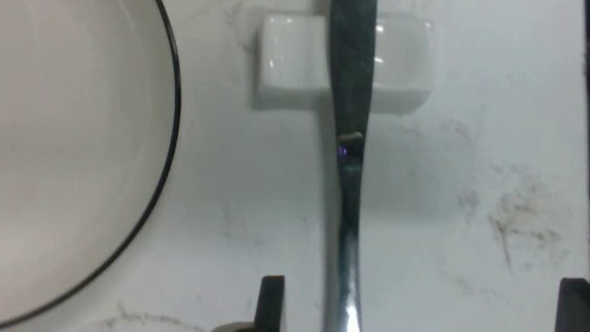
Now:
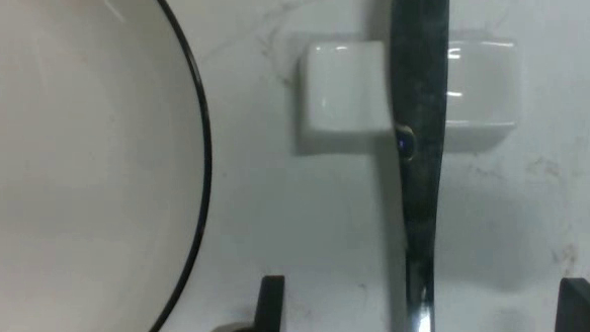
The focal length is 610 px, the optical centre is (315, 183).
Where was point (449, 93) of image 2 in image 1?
[377, 59]
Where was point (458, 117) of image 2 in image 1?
[384, 84]
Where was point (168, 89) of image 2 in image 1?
[146, 48]
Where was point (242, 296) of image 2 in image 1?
[203, 224]
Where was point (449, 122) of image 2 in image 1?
[376, 85]
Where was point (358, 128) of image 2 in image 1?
[303, 86]
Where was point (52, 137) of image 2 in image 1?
[46, 84]
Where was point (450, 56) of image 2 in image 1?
[378, 31]
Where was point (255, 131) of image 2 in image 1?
[218, 87]
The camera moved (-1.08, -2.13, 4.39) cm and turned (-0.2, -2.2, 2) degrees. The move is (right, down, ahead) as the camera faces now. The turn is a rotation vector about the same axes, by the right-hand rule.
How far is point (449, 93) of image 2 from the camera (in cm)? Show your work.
Match in image 1: (377, 59)
Lens distortion: small
With the camera's turn undone = (377, 59) rotated by (0.2, 2.2, -2) degrees = (396, 54)
Parallax in x = 396 - 449 = -53 px
Pixels from centre = 396 - 315 = 81 px
Depth = (focal length * move right - pixels from centre * move ahead) / parallax = (610 * (-1.08) - 81 * 4.39) / (-53) = (-658.8 - 355.59) / (-53) = -1014.39 / (-53) = 19.1 cm
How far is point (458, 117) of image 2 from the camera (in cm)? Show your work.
Match in image 1: (384, 84)
Lens distortion: small
With the camera's turn undone = (384, 84) rotated by (0.2, 2.2, -2) degrees = (404, 79)
Parallax in x = 404 - 458 = -54 px
Pixels from centre = 404 - 315 = 89 px
Depth = (focal length * move right - pixels from centre * move ahead) / parallax = (610 * (-1.08) - 89 * 4.39) / (-54) = (-658.8 - 390.71) / (-54) = -1049.51 / (-54) = 19.4 cm
